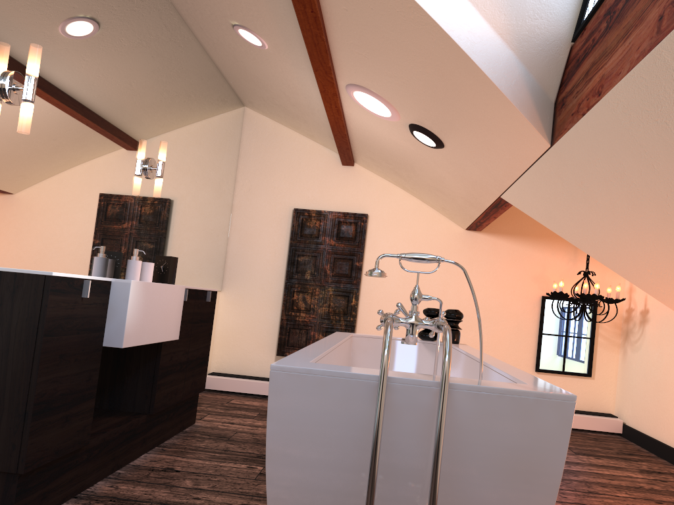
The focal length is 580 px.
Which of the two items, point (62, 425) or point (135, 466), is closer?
point (62, 425)

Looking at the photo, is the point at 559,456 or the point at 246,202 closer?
the point at 559,456

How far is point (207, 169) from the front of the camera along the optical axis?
438 centimetres

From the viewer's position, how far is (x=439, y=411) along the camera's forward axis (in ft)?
4.89

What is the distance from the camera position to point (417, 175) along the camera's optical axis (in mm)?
4268

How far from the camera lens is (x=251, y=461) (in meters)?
2.95

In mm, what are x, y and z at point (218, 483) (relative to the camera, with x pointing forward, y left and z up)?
(2569, 523, -916)

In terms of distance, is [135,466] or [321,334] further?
[321,334]

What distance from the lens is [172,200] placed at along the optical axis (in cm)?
376

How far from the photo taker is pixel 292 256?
5018 millimetres

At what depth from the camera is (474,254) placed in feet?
16.2

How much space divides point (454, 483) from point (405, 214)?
3.63m

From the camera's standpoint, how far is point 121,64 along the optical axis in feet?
9.65

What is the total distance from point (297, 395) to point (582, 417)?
3717 mm

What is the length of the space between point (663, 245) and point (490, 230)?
2952 mm

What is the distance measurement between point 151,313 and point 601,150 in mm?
1885

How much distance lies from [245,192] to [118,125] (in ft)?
7.27

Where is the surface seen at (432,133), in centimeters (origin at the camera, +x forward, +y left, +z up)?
(319, -52, 78)

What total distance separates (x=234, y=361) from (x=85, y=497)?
2.81 meters

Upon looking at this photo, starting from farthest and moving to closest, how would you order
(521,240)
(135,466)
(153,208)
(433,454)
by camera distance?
(521,240) > (153,208) > (135,466) > (433,454)

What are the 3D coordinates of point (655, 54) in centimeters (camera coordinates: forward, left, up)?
(150, -82, 57)

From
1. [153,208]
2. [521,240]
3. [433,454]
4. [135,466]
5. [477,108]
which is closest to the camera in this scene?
[433,454]

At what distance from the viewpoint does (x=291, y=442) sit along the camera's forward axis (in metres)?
1.60
